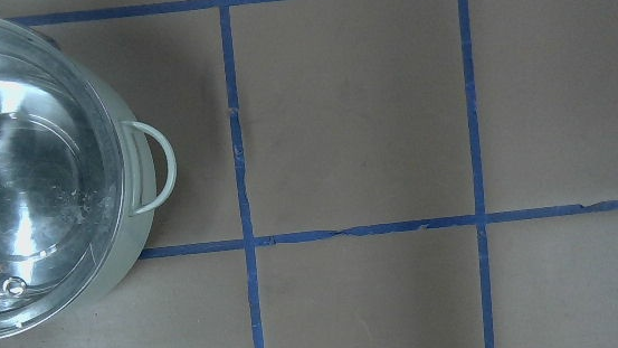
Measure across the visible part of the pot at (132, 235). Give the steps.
True size ≈ 21.5 cm
Edge pixels: (39, 34), (39, 323)
Size in the image = 323 - 34 = 289 px
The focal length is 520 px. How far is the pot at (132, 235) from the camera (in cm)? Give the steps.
Distance = focal length · true size / size in the image = 520 · 21.5 / 289 = 38.7 cm
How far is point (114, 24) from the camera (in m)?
0.504
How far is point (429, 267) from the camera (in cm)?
52.6
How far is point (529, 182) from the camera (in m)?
0.522
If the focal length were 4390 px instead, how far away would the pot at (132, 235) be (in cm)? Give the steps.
Distance = focal length · true size / size in the image = 4390 · 21.5 / 289 = 326.6 cm
